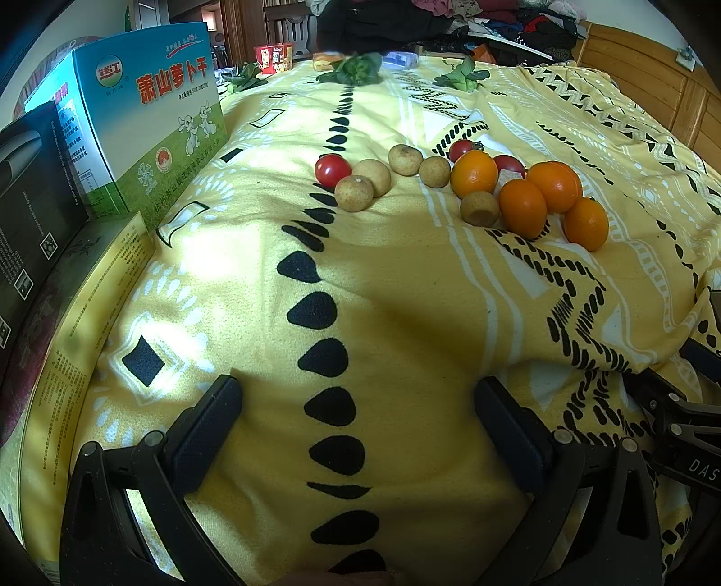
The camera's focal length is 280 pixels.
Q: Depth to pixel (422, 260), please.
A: about 0.111 m
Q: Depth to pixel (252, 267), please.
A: about 0.104 m
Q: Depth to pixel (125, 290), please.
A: about 0.110 m
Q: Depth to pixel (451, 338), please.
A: about 0.090 m
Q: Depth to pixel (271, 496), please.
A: about 0.062 m
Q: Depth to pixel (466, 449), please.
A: about 0.073 m
